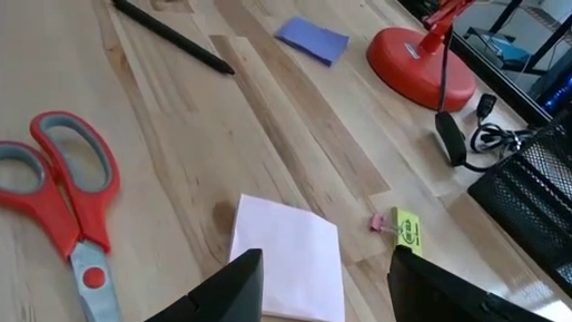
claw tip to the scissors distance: 15.9 centimetres
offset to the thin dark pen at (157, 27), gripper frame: left 14.5 centimetres, up 9.0 centimetres, forward 28.4 centimetres
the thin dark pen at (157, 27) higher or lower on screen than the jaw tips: higher
